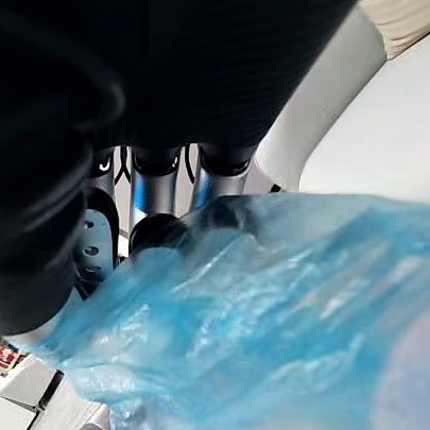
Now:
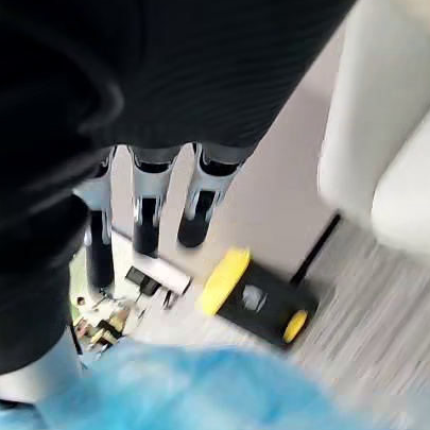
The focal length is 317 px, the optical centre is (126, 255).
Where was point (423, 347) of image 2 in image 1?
hidden
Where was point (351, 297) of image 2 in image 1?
hidden
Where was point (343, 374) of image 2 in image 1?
hidden
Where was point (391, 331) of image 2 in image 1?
hidden
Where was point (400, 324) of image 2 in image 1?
hidden
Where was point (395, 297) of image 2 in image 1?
hidden
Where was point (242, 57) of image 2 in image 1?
on the gripper
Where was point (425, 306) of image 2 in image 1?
hidden
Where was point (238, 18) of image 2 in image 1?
on the gripper
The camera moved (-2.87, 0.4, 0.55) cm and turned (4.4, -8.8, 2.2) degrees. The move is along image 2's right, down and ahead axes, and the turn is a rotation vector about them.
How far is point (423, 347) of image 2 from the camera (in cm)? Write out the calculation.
Same point in image 1: hidden, so can't triangulate
Estimated depth ~ 78.7 cm
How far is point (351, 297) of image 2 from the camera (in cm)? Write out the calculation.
Same point in image 1: hidden, so can't triangulate
Estimated depth ~ 109.9 cm
